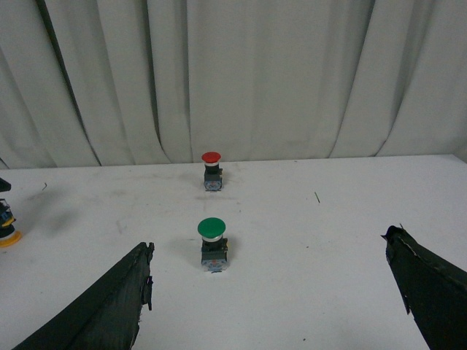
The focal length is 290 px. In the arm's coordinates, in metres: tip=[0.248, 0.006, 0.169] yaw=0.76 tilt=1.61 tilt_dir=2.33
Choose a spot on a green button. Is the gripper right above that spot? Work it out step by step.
Green button: pixel (211, 243)
Where the gripper would land: below the image
Offset right in the image: about -0.047 m
Offset up in the image: about 0.229 m
Image right, in the arm's axes = (cos(yaw), sin(yaw)) = (cos(0.76), sin(0.76)) = (0.725, 0.689)
Image up, in the arm's axes = (-sin(yaw), cos(yaw)) = (-0.689, 0.725)
Move = offset right * image right + offset up * image up = -0.047 * (0.725, 0.689) + 0.229 * (-0.689, 0.725) = (-0.192, 0.134) m
Target = tip + move = (0.248, 0.006) + (-0.192, 0.134) = (0.056, 0.140) m
Length of the move = sqrt((-0.192)^2 + 0.134^2) = 0.234 m
Lined up (within 0.02 m)? 0.234 >= 0.02, so no
